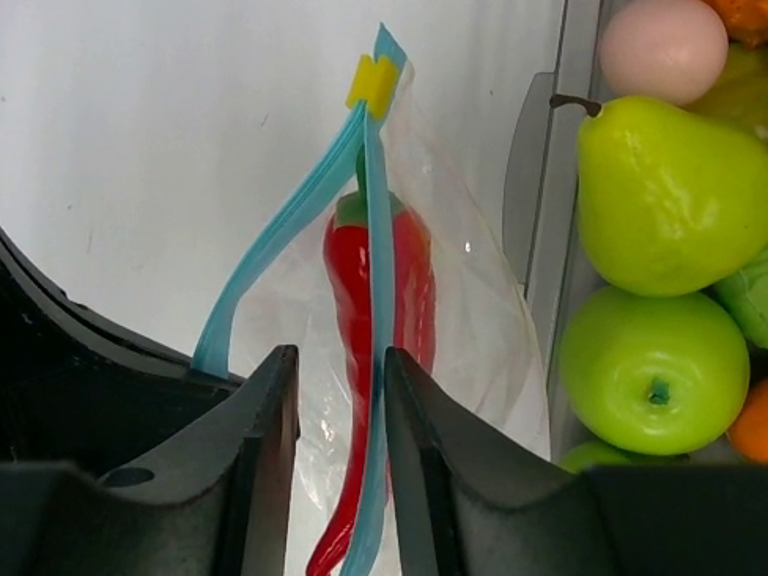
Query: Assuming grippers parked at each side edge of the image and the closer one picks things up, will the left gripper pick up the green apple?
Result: No.
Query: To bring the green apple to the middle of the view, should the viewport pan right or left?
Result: Right.
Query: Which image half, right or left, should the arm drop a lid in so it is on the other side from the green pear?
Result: Left.
